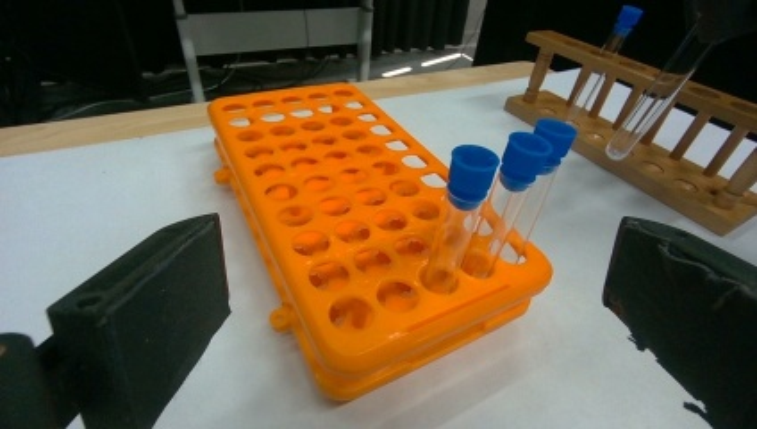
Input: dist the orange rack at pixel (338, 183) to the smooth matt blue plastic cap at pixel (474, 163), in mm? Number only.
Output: 110
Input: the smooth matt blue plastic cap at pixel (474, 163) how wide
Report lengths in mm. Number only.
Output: 14
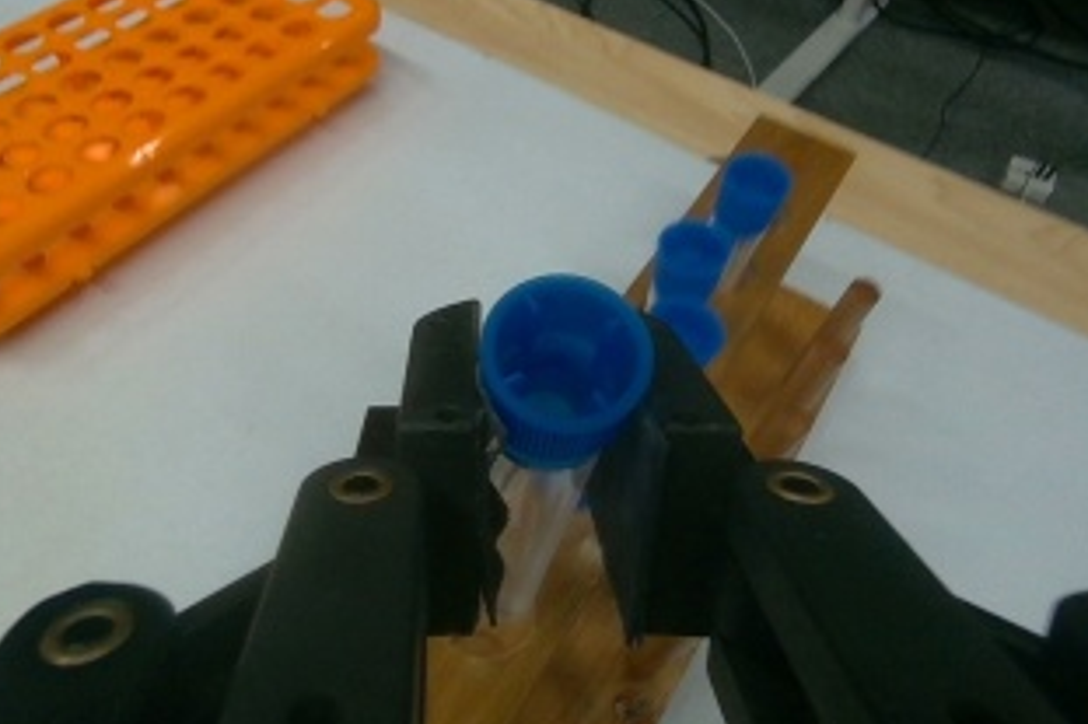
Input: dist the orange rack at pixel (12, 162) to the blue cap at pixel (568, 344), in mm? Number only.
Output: 300
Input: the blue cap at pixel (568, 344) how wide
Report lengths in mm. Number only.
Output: 18
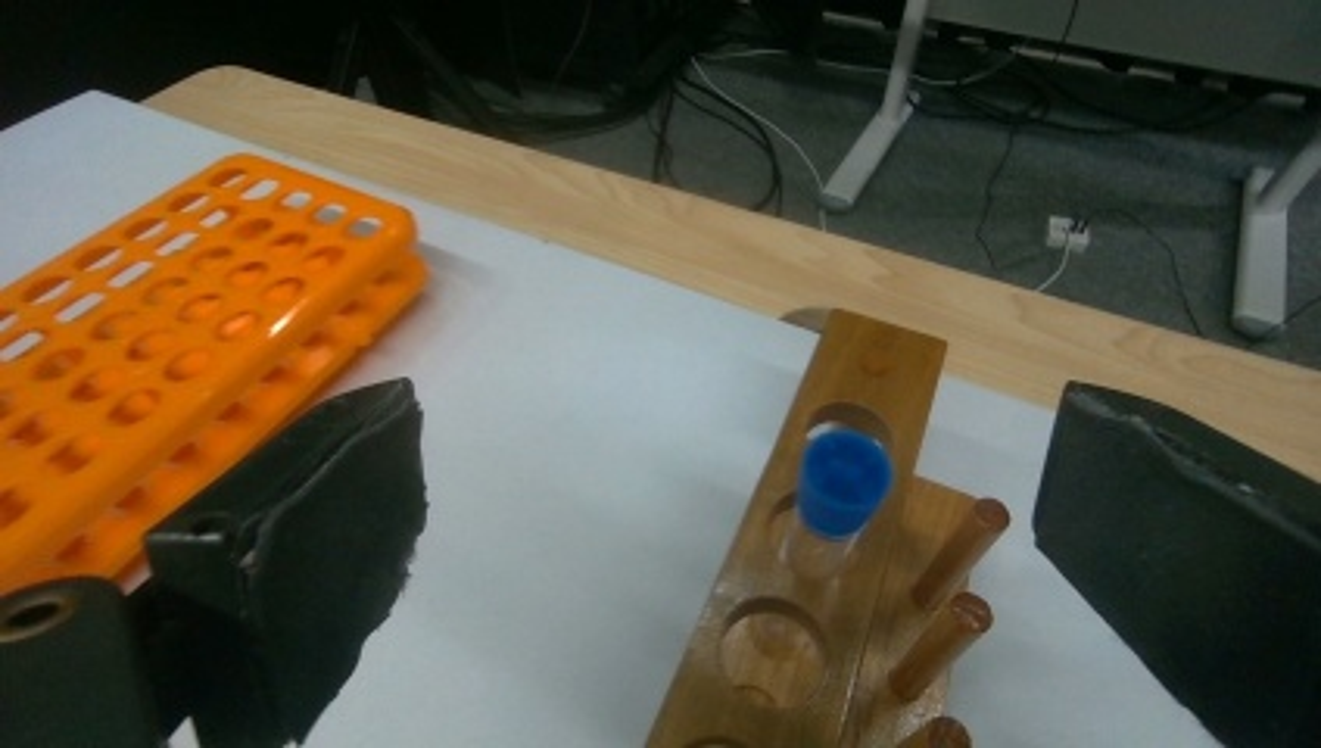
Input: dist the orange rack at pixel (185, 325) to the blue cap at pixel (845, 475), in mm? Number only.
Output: 262
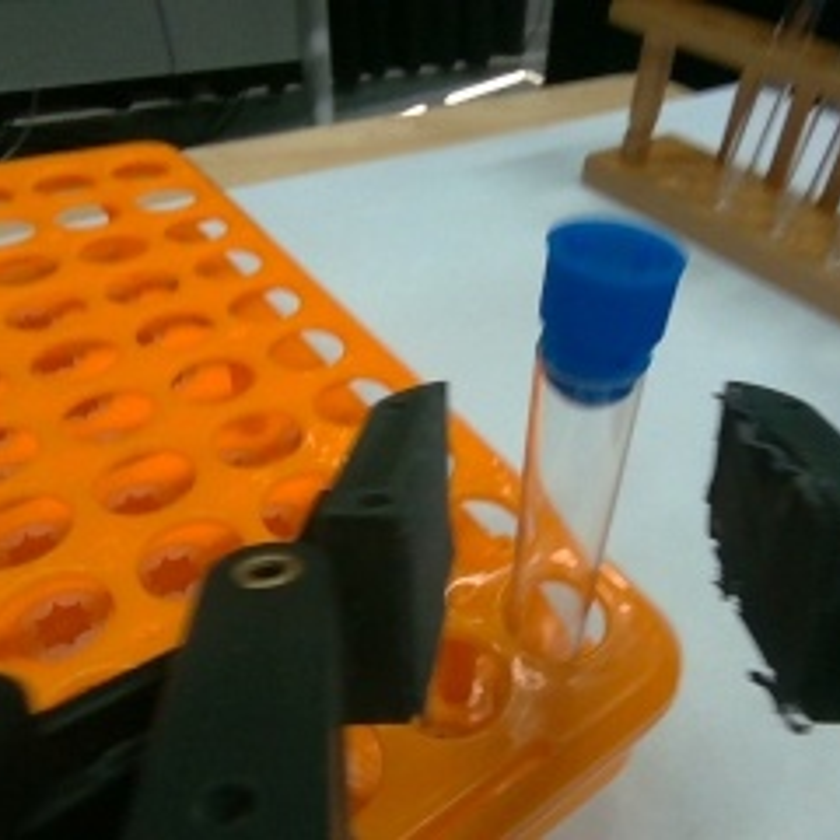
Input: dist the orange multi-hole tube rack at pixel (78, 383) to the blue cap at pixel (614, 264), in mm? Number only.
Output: 131
